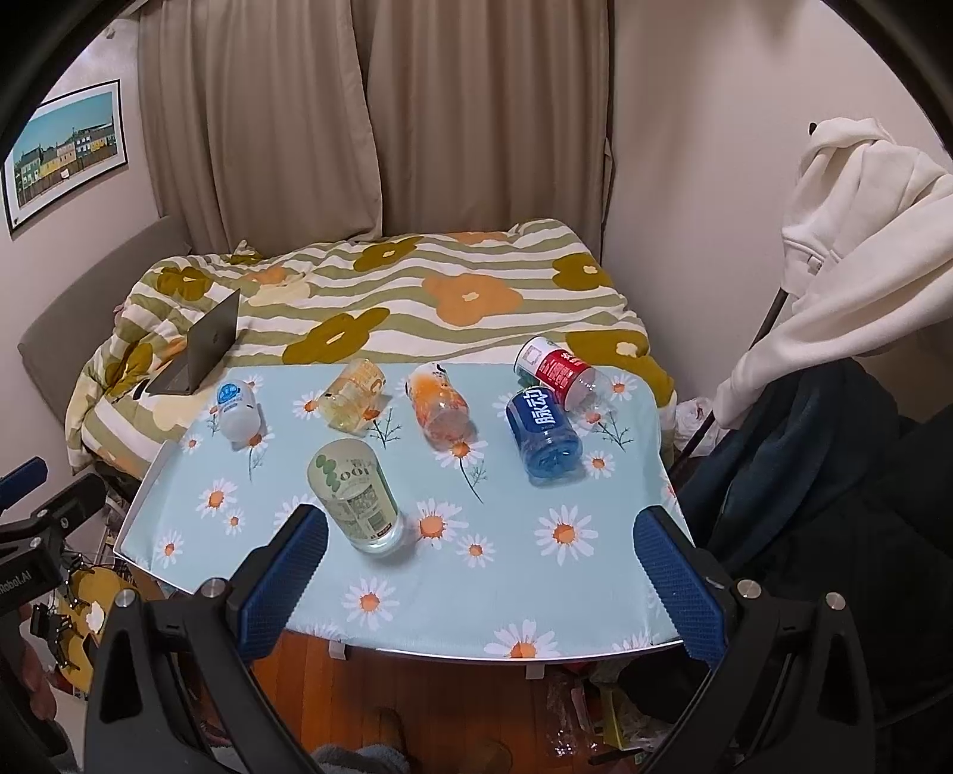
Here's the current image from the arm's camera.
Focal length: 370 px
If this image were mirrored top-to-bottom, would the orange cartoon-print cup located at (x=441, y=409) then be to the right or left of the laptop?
right

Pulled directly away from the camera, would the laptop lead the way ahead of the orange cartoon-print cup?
yes

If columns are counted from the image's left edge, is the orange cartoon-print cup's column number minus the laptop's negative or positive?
positive

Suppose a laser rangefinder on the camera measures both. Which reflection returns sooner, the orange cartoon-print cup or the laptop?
the orange cartoon-print cup

